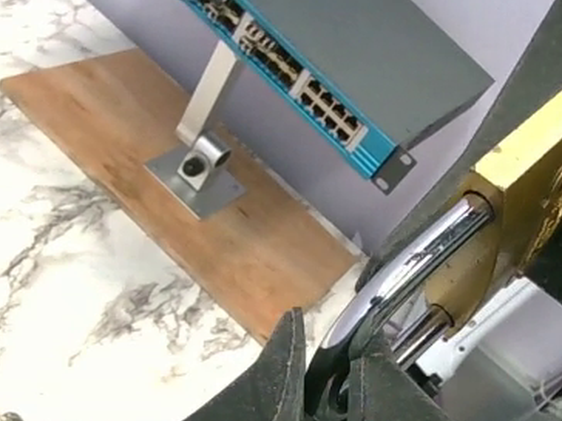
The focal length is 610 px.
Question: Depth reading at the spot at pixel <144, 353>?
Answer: 61.9 cm, roughly.

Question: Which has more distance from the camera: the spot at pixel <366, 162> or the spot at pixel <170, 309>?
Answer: The spot at pixel <170, 309> is the farther one.

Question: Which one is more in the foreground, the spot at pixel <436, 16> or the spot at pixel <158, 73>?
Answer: The spot at pixel <436, 16> is nearer the lens.

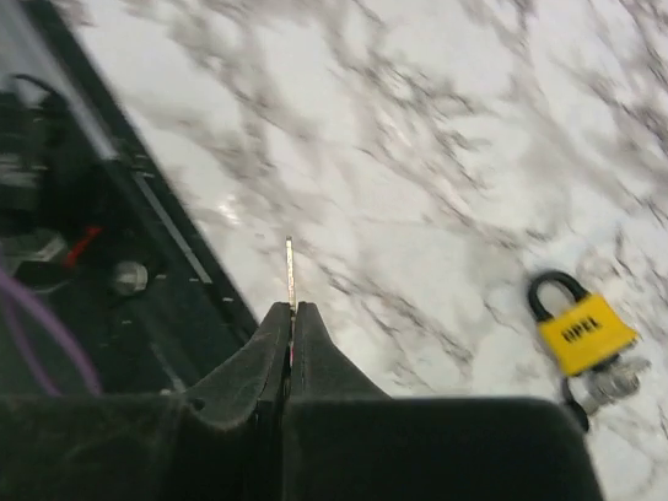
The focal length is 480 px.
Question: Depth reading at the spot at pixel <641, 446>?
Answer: 31.6 cm, roughly.

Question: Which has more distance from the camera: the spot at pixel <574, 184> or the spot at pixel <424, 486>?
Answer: The spot at pixel <574, 184> is the farther one.

